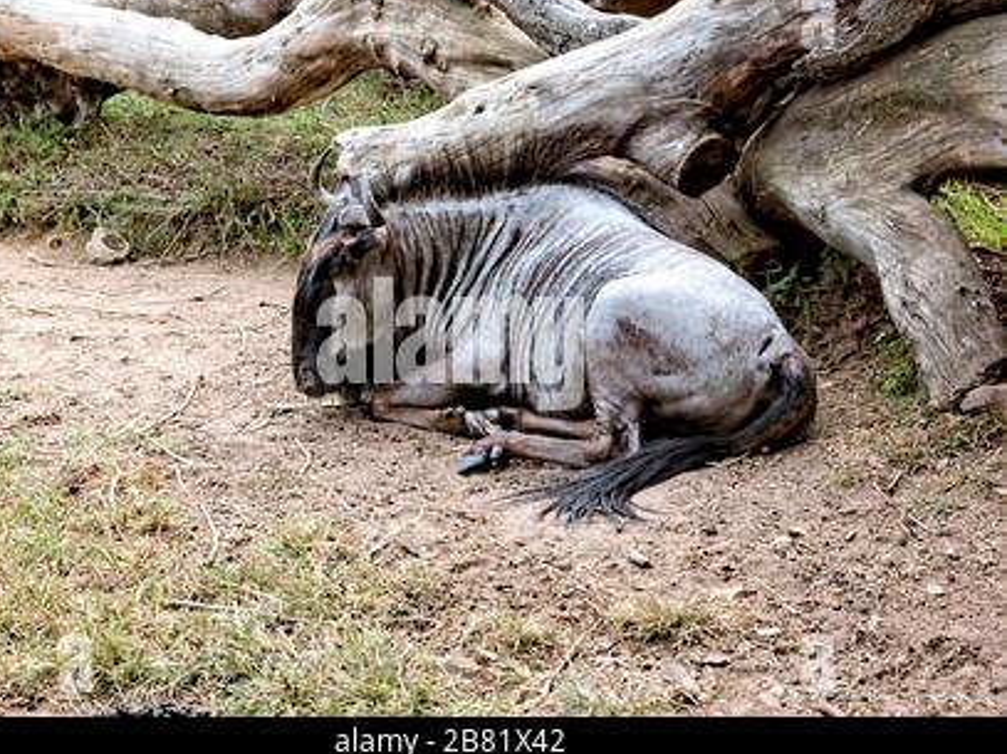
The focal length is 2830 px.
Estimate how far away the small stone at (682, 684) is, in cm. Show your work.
Endpoints: (670, 659), (694, 704)
Real size ~ 11.3 cm
Size in the image = sqrt((694 - 670)**2 + (704 - 659)**2) = 51 px
Depth = focal length * real size / size in the image = 2830 * 11.3 / 51 = 627.0 cm
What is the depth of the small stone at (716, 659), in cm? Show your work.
Endpoints: (696, 660), (732, 660)
Real size ~ 8.1 cm
Size in the image = 732 - 696 = 36 px
Depth = focal length * real size / size in the image = 2830 * 8.1 / 36 = 636.8 cm
